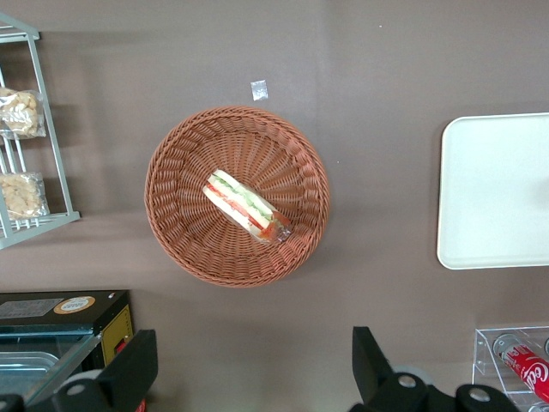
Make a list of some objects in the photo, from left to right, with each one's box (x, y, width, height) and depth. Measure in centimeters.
1. gray wire rack: [0, 13, 80, 236], 57.4 cm
2. packaged bread: [0, 173, 49, 48], 53.3 cm
3. packaged bread: [0, 88, 45, 51], 51.4 cm
4. black yellow box: [0, 290, 133, 81], 52.6 cm
5. brown wicker basket: [145, 106, 184, 182], 55.8 cm
6. wrapped sandwich: [202, 169, 89, 74], 49.9 cm
7. white tray: [437, 113, 112, 157], 57.1 cm
8. clear plastic bin: [472, 326, 77, 86], 63.6 cm
9. red soda bottle: [493, 334, 56, 69], 54.8 cm

